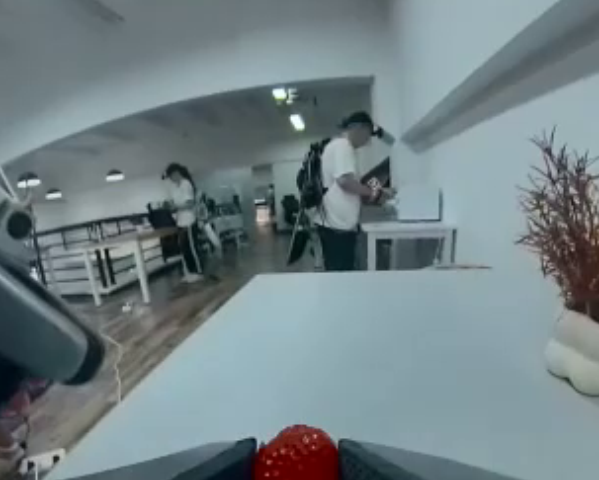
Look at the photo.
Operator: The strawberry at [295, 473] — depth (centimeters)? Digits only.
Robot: 8
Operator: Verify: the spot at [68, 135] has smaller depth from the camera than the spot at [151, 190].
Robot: Yes
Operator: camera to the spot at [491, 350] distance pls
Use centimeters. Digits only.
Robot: 34
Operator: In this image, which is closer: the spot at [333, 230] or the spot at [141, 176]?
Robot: spot at [333, 230]
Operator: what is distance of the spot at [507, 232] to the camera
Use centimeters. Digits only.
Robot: 119
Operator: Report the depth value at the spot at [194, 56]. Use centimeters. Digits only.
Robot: 287
